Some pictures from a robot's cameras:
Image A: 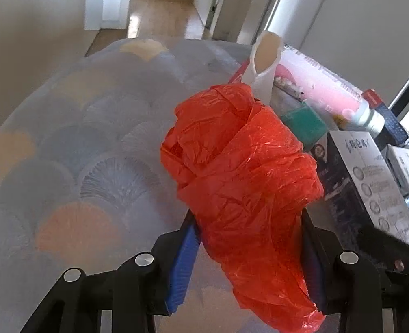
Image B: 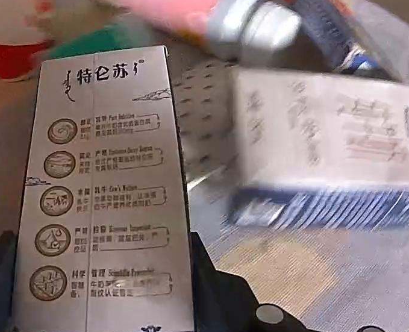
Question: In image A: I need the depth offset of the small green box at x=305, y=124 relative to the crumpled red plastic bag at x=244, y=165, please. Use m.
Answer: ~0.125 metres.

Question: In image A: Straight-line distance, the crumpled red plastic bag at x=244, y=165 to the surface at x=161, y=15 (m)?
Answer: ~2.736 metres.

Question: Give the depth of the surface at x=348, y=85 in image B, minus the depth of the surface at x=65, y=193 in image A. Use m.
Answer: -0.022 metres.

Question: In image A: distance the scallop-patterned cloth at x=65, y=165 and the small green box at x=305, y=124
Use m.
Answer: ~0.215 metres.

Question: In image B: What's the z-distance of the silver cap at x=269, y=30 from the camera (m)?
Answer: ~0.178 metres.

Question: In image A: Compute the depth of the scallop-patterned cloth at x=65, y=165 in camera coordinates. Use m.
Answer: ~0.179 metres.

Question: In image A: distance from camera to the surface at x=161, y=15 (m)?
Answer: ~2.280 metres.

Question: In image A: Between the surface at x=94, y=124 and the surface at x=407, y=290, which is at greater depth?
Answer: The surface at x=94, y=124.

